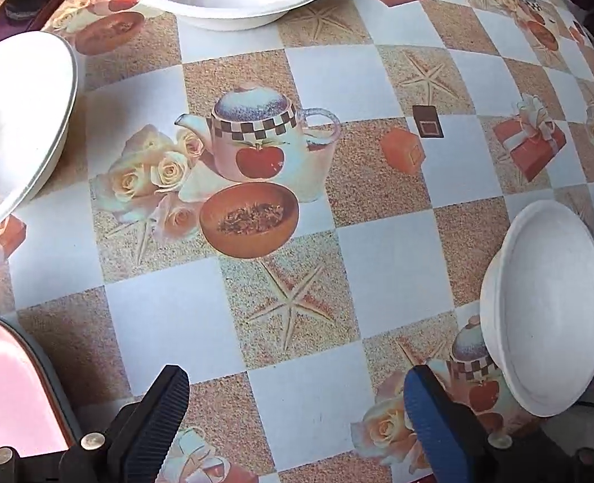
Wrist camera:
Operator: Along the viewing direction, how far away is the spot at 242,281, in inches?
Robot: 7.7
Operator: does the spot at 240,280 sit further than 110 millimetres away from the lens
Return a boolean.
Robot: true
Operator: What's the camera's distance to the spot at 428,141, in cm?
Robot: 22.8
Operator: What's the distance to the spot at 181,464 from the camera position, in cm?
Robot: 17.4
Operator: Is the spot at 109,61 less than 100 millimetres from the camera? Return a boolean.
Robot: false
